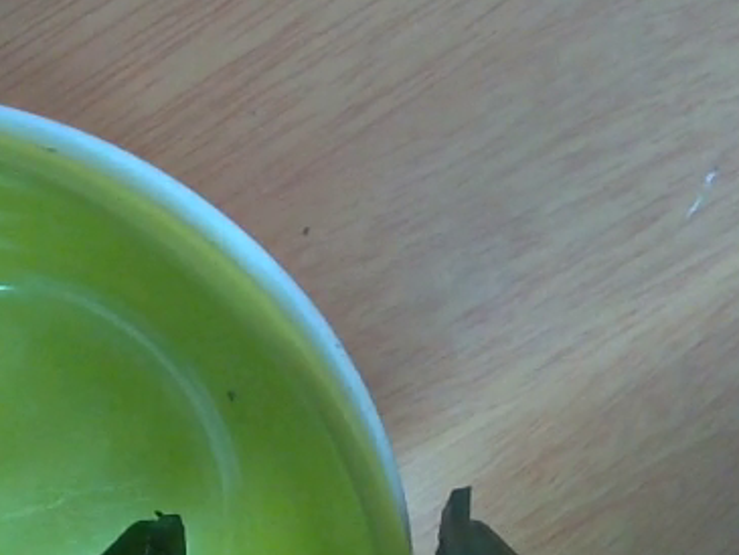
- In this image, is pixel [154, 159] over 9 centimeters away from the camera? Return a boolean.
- true
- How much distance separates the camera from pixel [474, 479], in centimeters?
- 15.2 centimeters from the camera.
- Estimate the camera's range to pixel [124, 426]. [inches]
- I'd say 5.2 inches.
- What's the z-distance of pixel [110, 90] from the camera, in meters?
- The camera is 0.133 meters from pixel [110, 90].
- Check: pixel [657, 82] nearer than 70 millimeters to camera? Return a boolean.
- false
